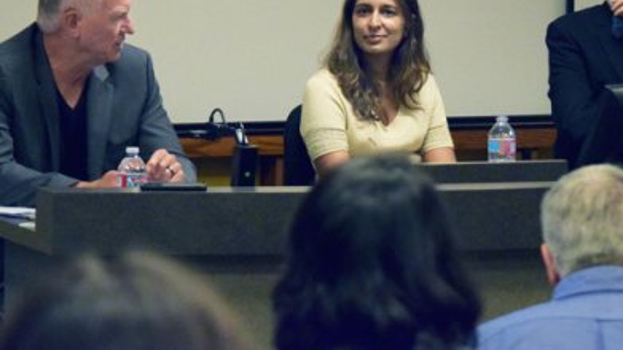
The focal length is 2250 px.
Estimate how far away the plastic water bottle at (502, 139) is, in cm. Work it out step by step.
Edge pixels: (502, 115), (501, 161)
True size ~ 16.0 cm
Size in the image = sqrt((502 - 501)**2 + (161 - 115)**2) = 46 px
Distance = focal length * true size / size in the image = 2250 * 16.0 / 46 = 782.6 cm
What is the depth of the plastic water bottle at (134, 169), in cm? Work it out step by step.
Edge pixels: (133, 146), (133, 188)
True size ~ 12.5 cm
Size in the image = 188 - 146 = 42 px
Distance = focal length * true size / size in the image = 2250 * 12.5 / 42 = 669.6 cm
